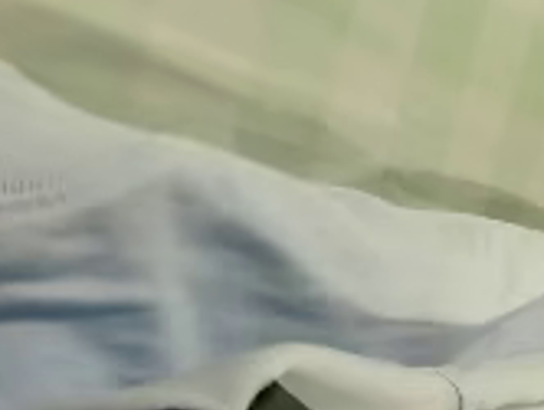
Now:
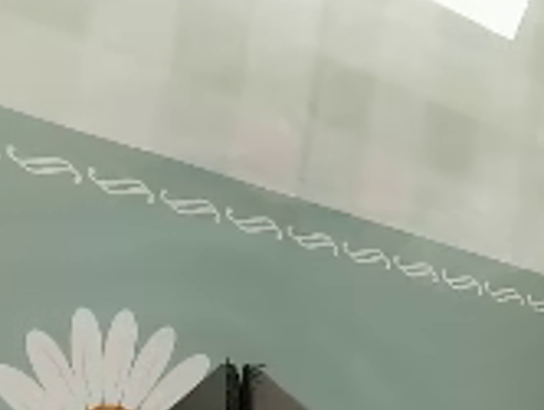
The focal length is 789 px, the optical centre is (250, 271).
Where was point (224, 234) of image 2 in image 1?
out of view
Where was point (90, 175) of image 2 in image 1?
out of view
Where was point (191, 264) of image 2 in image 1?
out of view
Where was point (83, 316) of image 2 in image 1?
out of view
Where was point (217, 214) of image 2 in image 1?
out of view
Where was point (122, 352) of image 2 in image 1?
out of view
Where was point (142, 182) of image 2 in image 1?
out of view
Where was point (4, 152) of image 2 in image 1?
out of view
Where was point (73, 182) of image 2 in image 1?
out of view
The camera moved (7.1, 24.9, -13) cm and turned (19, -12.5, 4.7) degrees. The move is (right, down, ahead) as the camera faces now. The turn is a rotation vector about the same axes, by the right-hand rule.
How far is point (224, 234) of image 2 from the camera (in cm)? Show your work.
Match in image 1: out of view, so can't triangulate
Estimated depth ≈ 36.3 cm
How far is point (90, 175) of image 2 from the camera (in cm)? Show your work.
Match in image 1: out of view, so can't triangulate
Estimated depth ≈ 33.1 cm
